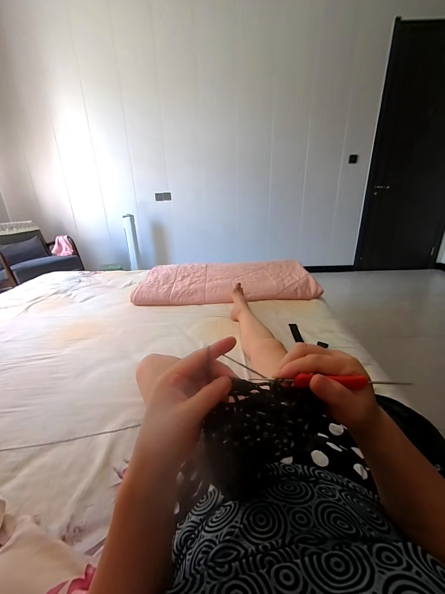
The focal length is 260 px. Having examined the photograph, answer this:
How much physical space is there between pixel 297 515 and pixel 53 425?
61.4 cm

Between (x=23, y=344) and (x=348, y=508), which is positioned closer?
(x=348, y=508)

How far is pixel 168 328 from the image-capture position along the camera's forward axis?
106.9 centimetres

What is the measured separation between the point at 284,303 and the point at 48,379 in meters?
0.949

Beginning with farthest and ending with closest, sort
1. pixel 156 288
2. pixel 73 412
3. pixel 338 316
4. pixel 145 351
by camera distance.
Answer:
pixel 338 316
pixel 156 288
pixel 145 351
pixel 73 412

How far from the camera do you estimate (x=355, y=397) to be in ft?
0.751

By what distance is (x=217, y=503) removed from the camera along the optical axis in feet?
1.085

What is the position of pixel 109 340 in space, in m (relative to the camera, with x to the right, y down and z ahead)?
(-0.440, 0.167, 1.006)

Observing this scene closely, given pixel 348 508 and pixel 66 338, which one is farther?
pixel 66 338

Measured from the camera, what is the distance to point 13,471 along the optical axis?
0.540 metres

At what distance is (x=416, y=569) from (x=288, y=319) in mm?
900

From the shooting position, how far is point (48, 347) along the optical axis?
0.957m

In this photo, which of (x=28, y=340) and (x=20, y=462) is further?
(x=28, y=340)

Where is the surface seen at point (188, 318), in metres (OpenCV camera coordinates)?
(-0.150, 0.093, 1.136)

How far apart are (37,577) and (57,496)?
0.602ft

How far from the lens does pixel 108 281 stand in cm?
159.0

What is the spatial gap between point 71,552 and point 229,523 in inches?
10.13

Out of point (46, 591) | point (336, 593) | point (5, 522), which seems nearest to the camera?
point (336, 593)

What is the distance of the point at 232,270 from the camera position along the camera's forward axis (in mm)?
1518

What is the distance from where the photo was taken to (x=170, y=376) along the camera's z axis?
0.238 metres

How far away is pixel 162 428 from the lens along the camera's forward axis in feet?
0.702

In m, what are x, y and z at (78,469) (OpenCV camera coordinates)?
(-0.299, 0.359, 0.540)

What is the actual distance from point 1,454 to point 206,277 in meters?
1.057
